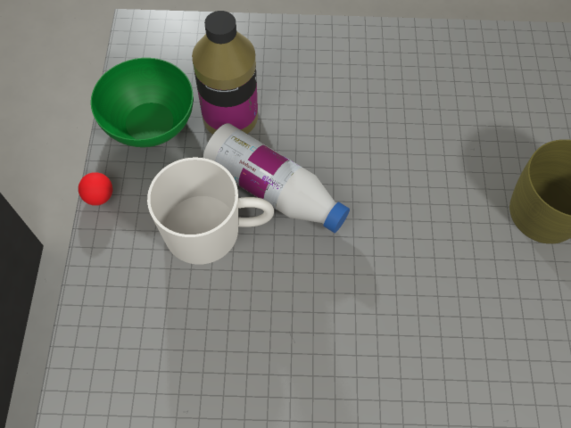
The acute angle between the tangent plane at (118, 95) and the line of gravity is 37°.
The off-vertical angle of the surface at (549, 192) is 90°.
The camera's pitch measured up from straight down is 26°.
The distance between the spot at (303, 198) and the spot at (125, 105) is 250mm.
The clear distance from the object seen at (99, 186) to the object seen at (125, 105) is 39mm.
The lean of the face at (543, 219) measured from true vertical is 3°.
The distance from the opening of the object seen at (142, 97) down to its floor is 46mm.
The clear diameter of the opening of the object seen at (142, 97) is 108mm.
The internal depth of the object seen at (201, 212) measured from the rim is 70mm.
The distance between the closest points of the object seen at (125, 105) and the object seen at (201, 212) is 55mm.
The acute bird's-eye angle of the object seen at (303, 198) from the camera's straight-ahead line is 57°.
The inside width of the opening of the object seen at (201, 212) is 81mm.
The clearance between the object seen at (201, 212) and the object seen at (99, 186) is 61mm.
